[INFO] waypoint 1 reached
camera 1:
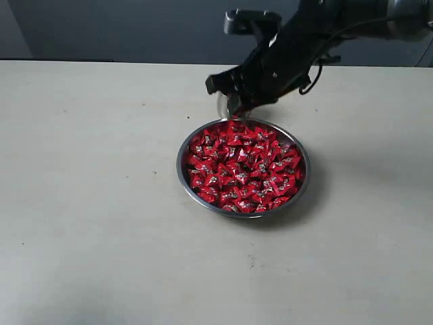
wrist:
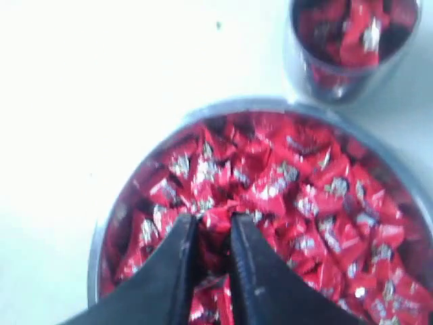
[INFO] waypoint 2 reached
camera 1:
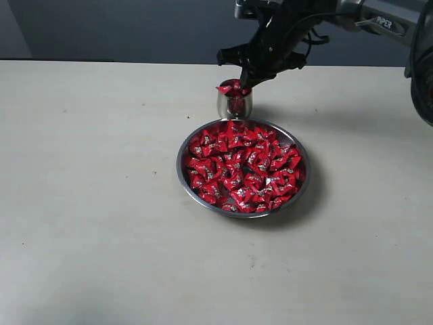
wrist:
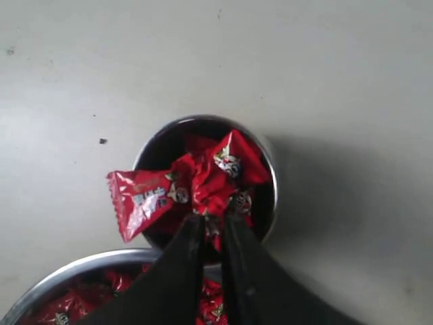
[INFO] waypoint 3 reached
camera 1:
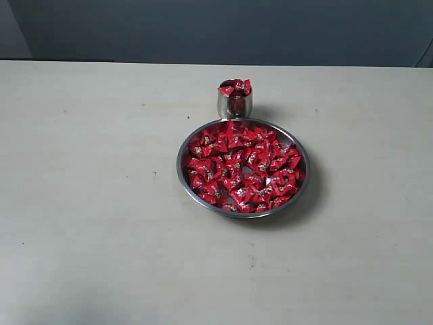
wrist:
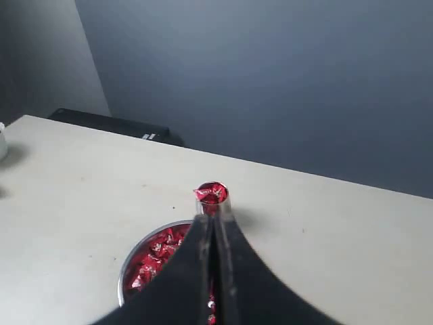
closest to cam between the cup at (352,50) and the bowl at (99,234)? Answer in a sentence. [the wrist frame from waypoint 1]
Comparing how far the cup at (352,50) and the bowl at (99,234) are from the camera, the nearer is the cup.
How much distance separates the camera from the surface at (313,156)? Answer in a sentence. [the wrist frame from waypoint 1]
Relative to the camera, the surface at (313,156) sits at a depth of 23.3 centimetres.
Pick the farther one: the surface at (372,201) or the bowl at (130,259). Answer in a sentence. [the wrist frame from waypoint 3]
Measured from the camera, the farther of the surface at (372,201) and the bowl at (130,259) is the surface at (372,201).
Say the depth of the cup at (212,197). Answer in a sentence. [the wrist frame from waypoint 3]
From the lens, the cup at (212,197) is about 65.2 centimetres away.
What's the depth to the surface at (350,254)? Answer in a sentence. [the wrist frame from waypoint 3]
The z-distance from the camera to the surface at (350,254) is 63.4 centimetres.
